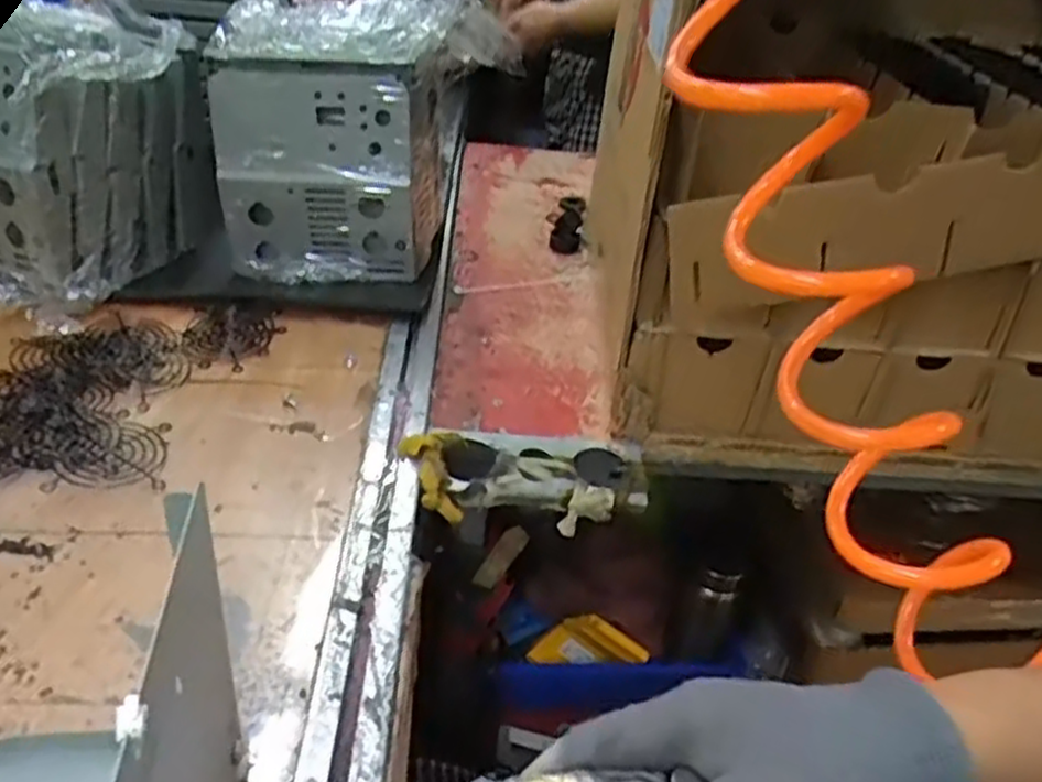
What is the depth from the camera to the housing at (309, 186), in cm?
66.5
